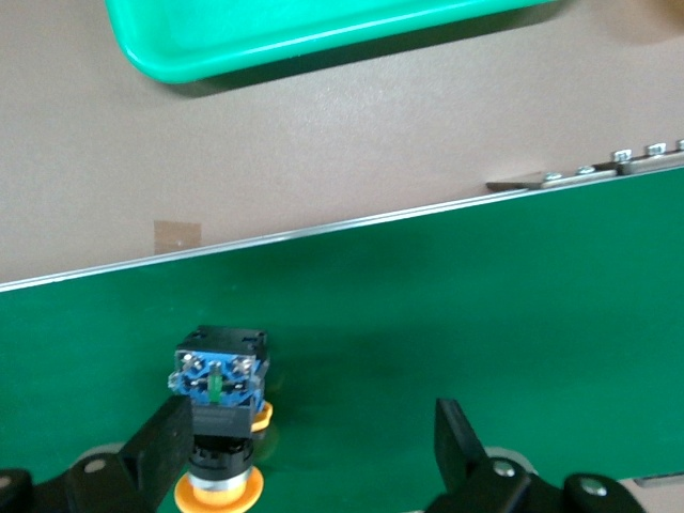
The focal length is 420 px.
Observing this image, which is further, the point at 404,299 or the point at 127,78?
the point at 127,78

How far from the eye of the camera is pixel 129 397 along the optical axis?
199mm

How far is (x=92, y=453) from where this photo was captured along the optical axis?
20.1 centimetres

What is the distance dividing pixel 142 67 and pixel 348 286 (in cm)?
15.7

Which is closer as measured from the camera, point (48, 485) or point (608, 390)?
point (48, 485)

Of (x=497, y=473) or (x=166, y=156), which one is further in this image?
(x=166, y=156)

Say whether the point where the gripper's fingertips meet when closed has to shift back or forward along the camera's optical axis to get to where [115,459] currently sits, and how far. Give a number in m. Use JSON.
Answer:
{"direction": "back", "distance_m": 0.054}

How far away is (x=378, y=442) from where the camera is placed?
201 millimetres

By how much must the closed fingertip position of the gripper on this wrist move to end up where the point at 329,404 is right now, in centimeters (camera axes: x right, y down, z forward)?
(0.4, 1.0, 3.4)

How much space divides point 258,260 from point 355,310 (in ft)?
0.16

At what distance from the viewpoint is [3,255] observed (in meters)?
0.26

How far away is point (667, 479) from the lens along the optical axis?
7.99 inches

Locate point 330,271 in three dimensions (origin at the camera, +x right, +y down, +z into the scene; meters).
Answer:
(-0.006, 0.006, 0.184)

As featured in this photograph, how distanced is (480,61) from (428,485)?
228mm

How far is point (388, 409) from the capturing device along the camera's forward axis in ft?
0.65

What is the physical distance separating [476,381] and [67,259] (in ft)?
0.83

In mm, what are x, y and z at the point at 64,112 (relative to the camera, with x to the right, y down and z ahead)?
(-166, -86, 242)

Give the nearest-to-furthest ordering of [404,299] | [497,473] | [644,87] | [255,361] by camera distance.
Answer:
1. [497,473]
2. [255,361]
3. [404,299]
4. [644,87]

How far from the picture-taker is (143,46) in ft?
0.70

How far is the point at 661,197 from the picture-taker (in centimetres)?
17.4

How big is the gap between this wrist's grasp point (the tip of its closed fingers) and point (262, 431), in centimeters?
3.7

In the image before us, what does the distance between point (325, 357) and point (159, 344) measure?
0.08 meters

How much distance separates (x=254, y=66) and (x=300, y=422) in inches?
7.63

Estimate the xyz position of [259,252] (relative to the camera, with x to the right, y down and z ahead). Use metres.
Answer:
(-0.038, -0.002, 0.183)

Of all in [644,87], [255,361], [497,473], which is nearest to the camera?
[497,473]

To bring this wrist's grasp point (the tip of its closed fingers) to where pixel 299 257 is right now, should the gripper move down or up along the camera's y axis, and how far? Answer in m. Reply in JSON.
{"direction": "up", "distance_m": 0.060}

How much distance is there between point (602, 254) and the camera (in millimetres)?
180
